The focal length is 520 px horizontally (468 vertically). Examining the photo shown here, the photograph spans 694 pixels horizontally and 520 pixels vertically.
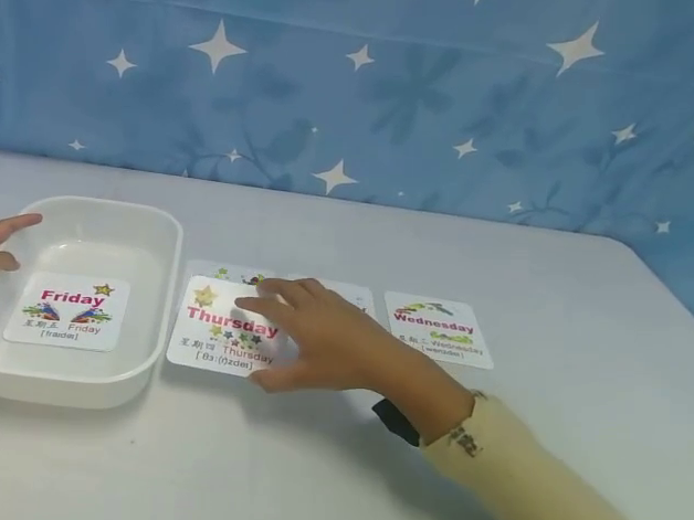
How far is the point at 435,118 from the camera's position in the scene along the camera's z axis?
683 millimetres

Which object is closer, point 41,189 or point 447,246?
point 41,189

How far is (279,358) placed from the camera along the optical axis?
44.6cm

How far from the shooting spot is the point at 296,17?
21.75 inches

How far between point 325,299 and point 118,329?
193mm

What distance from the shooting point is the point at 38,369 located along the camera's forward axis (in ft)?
1.236

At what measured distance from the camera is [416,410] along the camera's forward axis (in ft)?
1.251

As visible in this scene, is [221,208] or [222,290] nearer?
[222,290]

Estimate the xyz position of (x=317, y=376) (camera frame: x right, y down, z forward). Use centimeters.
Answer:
(-2.2, 9.4, 38.6)

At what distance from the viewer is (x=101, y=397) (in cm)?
38.7

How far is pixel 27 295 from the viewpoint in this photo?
44.4cm

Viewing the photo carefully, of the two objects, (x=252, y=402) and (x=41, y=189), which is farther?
(x=41, y=189)

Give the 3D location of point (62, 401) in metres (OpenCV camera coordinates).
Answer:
(-0.222, 0.128, 0.375)

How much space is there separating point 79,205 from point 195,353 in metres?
0.235

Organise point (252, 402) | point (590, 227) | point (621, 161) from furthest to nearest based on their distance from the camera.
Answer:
1. point (590, 227)
2. point (621, 161)
3. point (252, 402)

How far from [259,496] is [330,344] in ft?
0.439

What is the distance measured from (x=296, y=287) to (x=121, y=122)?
0.370 metres

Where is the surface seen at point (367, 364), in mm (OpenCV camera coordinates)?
(13, 82, 383)

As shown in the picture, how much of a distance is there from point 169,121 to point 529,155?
1.502ft

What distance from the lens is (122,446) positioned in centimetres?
36.9

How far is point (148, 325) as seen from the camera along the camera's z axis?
462 millimetres

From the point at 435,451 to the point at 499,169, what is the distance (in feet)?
1.582

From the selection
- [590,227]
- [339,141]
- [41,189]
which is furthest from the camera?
[590,227]
